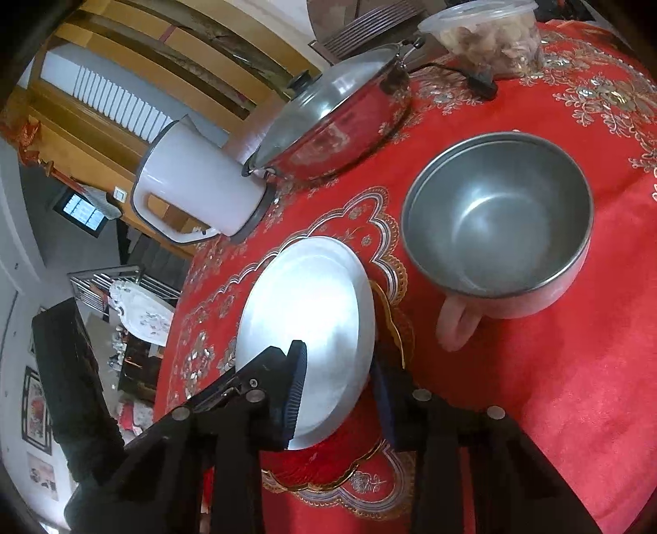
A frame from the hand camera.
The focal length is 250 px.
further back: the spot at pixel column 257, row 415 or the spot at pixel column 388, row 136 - The spot at pixel column 388, row 136
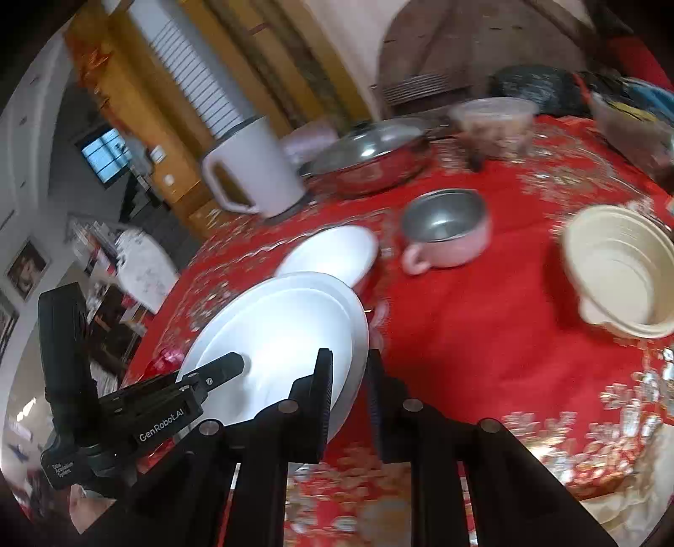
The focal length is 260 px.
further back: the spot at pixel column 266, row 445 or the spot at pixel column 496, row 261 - The spot at pixel column 496, row 261
